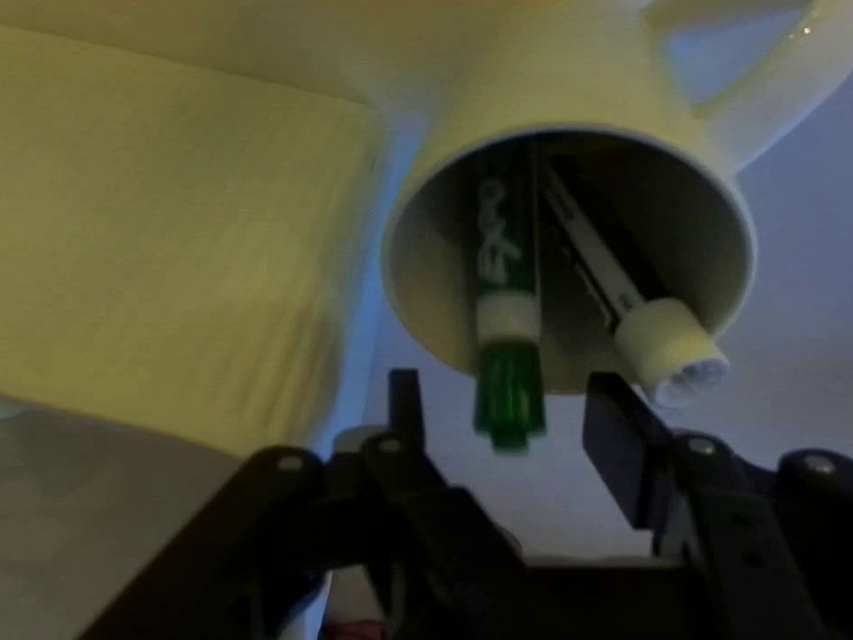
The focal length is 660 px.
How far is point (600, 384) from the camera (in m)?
0.16
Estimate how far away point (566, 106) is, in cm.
13.3
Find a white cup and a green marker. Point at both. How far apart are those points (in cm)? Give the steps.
White cup: pixel (568, 78), depth ≈ 14.3 cm
Green marker: pixel (508, 312), depth ≈ 17.4 cm
Gap in the image plane ≈ 5.1 cm
Depth gap = 17.4 - 14.3 = 3.1 cm
Straight-line distance = √(gap in the image plane² + depth gap²) = √(5.1² + 3.1²) = 6.0 cm
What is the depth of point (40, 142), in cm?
19.6
